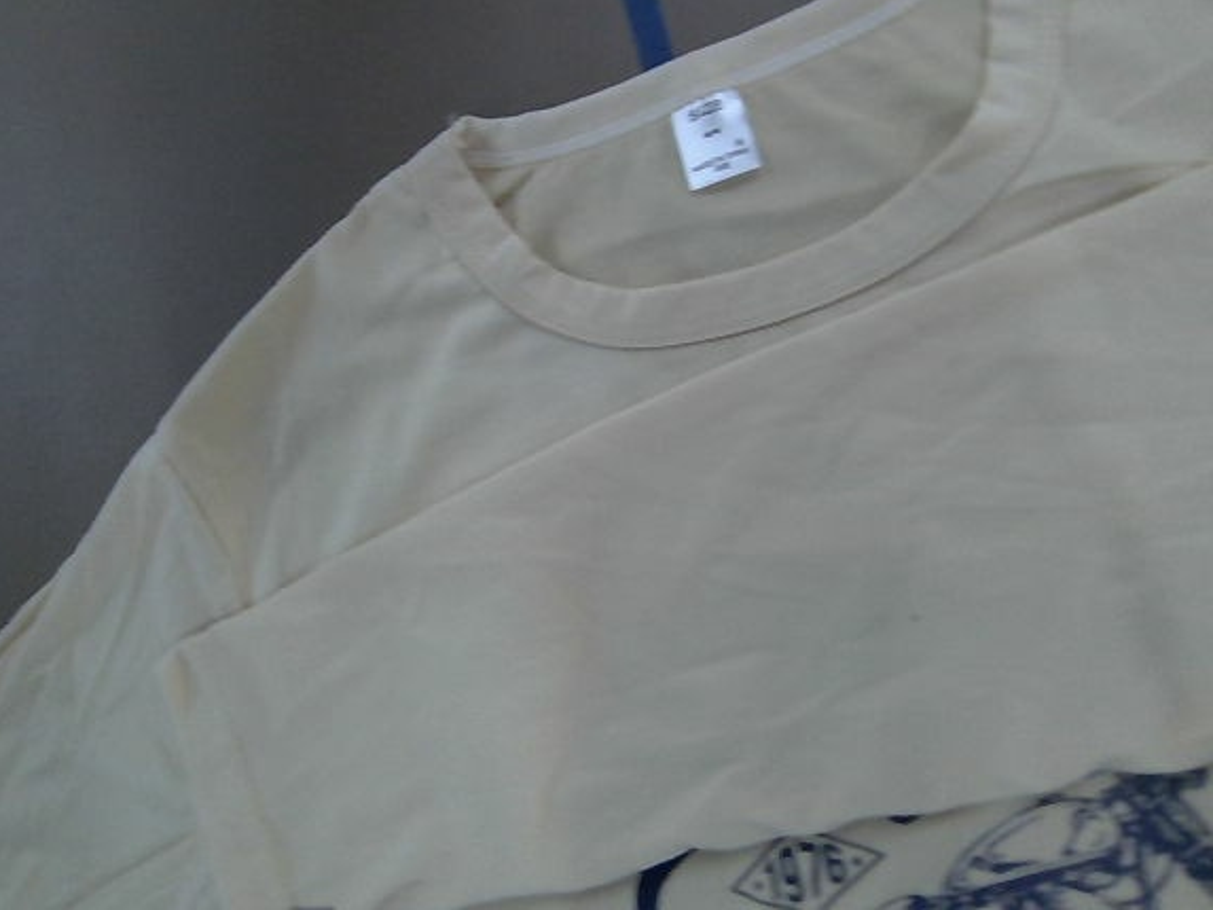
What width must the gripper clear to close on the neck label? Reply in plain English.
It's about 0.021 m across.
Estimate the distance from the camera to the neck label. Reply in plain English.
Looks like 0.286 m.
